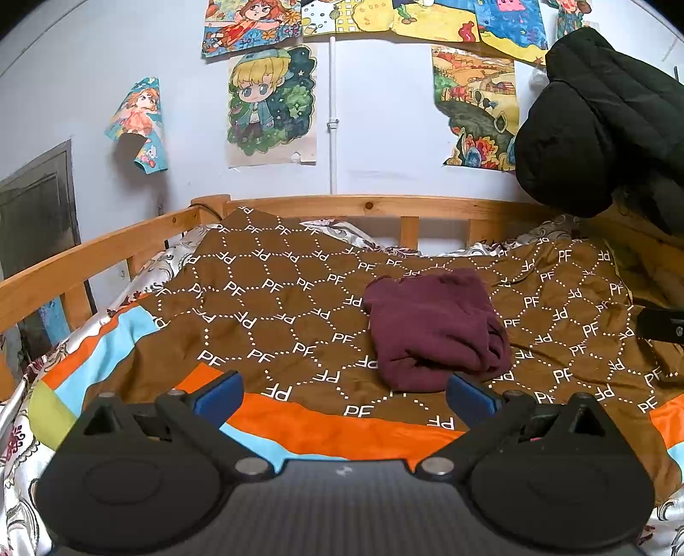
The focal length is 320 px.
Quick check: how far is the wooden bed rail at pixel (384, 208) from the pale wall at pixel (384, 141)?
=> roughly 19.2 centimetres
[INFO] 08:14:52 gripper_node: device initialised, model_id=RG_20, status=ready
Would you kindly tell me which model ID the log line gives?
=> The log line gives the model ID as RG_20.
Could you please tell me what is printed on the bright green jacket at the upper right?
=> The puffy, jacket-like item at the upper right is black rather than bright green, and no print is visible on it.
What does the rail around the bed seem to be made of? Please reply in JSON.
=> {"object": "bed rail", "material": "wood"}
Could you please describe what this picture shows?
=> A black gripper with two jaws faces a bed with a patterned cover and a folded maroon cloth on it, with a wooden rail around it and colourful pictures on the wall behind.
